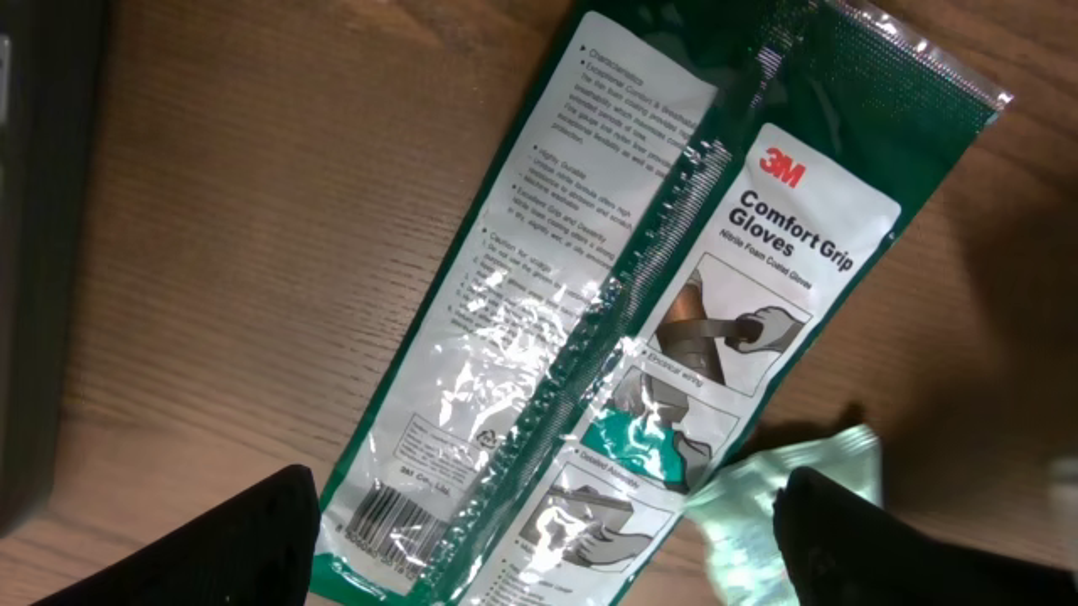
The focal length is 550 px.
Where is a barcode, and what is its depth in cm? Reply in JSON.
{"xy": [394, 531], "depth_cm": 24.1}
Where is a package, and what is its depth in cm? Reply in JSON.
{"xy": [743, 133], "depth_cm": 17.9}
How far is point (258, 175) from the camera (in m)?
0.203
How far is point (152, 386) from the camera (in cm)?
23.0
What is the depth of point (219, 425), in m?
0.234
